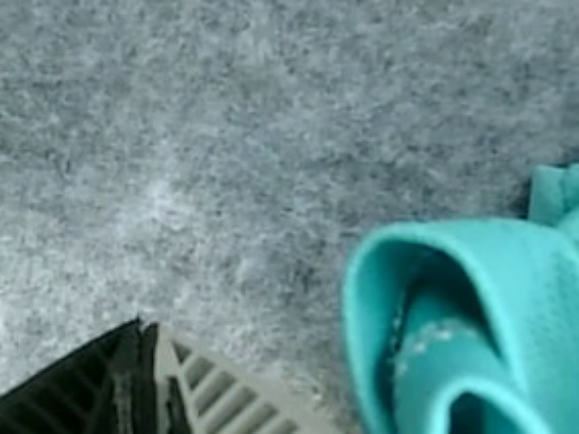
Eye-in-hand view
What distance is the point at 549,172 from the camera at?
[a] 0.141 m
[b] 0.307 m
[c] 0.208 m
a

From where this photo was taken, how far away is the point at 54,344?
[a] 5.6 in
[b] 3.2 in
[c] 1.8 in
a

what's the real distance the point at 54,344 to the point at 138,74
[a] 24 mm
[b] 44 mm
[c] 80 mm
b

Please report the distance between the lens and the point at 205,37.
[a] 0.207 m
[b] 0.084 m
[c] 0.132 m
c

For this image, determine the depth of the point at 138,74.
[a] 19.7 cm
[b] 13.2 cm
b

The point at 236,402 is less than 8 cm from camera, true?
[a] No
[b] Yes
a

